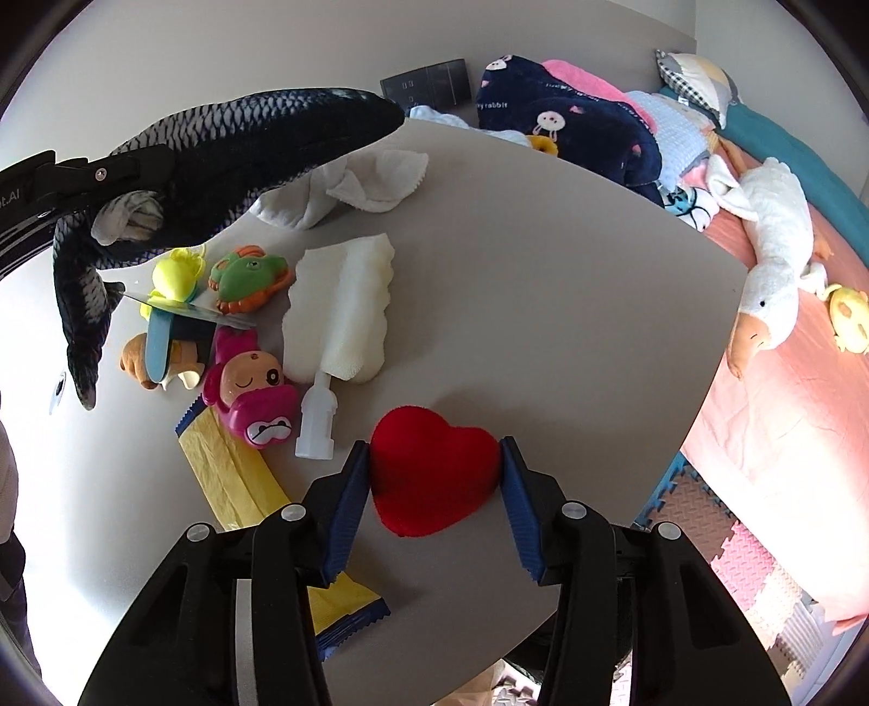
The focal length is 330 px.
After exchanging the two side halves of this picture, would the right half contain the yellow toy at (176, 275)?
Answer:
yes
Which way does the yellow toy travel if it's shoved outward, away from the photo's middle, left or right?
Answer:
left
